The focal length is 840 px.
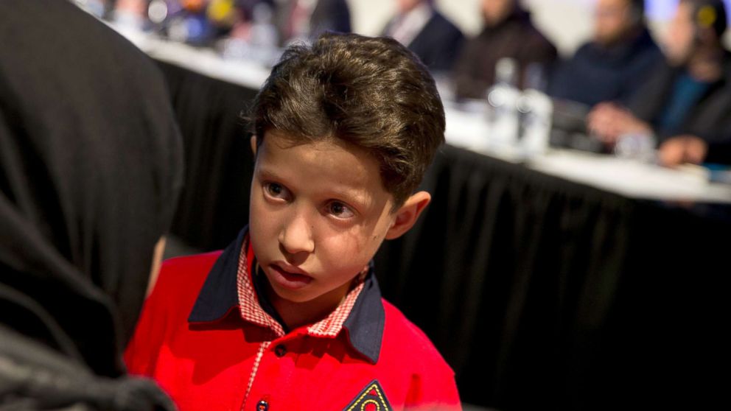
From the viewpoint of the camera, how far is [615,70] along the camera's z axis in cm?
523

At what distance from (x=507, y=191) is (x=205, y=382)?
220 cm

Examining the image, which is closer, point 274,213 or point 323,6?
point 274,213

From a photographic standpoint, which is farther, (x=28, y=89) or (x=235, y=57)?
(x=235, y=57)

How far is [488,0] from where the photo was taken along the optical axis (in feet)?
20.3

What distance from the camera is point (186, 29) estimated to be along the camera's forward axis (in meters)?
6.12

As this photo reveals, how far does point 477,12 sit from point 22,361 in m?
9.06

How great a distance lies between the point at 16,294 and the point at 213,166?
371cm

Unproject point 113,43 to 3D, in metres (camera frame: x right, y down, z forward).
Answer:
(-0.24, -0.15, 0.80)

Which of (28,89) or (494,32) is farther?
(494,32)

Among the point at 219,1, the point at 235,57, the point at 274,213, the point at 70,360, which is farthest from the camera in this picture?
the point at 219,1

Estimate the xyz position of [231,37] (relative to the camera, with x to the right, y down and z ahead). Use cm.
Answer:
(-108, -135, 679)

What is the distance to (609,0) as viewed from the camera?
198 inches

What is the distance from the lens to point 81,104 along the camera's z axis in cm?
74

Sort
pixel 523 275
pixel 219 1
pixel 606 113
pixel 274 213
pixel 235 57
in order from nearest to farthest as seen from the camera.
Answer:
pixel 274 213
pixel 523 275
pixel 606 113
pixel 235 57
pixel 219 1

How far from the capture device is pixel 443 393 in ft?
3.69

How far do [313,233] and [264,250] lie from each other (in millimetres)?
70

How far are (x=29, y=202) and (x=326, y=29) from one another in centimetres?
60

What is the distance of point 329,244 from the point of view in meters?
1.02

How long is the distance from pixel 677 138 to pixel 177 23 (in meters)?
3.83

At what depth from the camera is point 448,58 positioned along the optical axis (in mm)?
6582

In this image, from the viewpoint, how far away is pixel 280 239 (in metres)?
1.01

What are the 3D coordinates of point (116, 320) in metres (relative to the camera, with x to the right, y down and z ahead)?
(-0.21, 0.10, 0.72)
